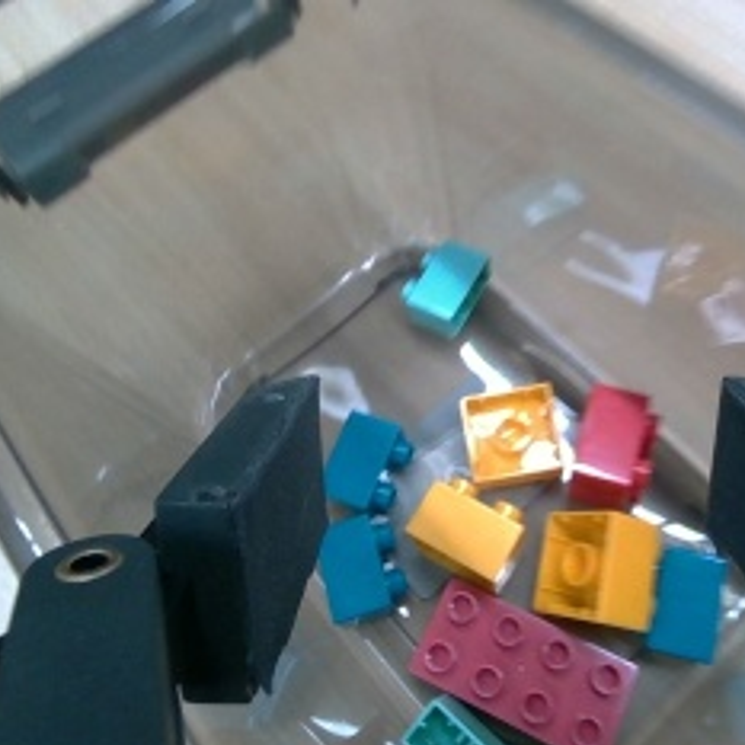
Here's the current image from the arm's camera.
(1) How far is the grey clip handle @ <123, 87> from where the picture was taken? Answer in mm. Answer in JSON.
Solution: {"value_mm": 189}
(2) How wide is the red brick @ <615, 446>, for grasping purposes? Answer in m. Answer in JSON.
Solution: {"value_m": 0.024}
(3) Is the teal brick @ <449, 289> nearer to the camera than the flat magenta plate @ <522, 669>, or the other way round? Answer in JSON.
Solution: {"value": "flat magenta plate"}
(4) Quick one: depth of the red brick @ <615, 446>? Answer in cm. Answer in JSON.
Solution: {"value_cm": 21.7}
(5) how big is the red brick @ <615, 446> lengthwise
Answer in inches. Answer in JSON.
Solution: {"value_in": 1.4}
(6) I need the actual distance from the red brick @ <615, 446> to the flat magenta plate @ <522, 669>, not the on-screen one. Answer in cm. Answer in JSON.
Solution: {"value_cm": 7.4}
